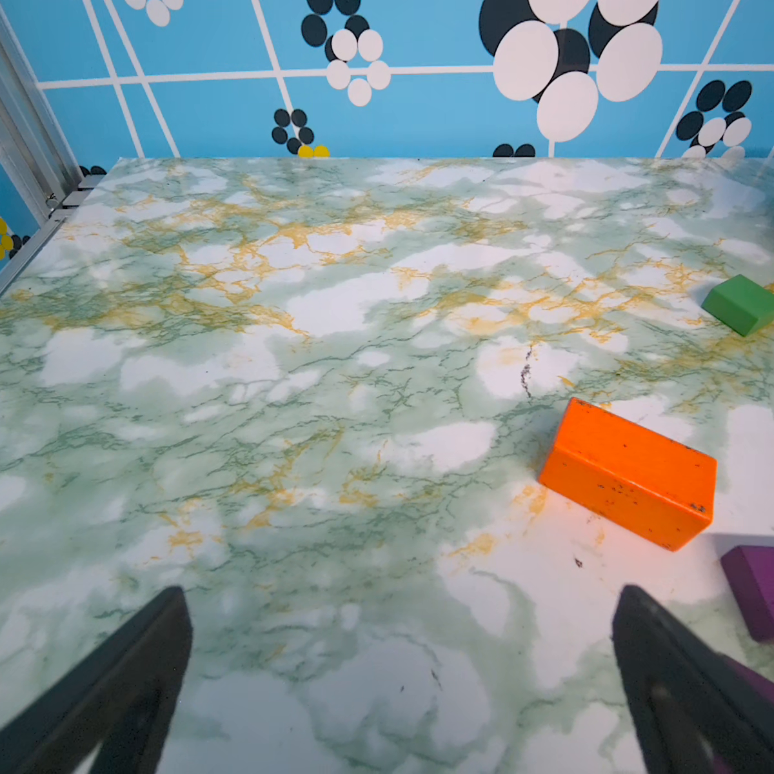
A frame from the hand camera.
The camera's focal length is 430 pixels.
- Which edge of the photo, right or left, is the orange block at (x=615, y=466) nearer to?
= right
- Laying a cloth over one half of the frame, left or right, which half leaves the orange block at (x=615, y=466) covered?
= right
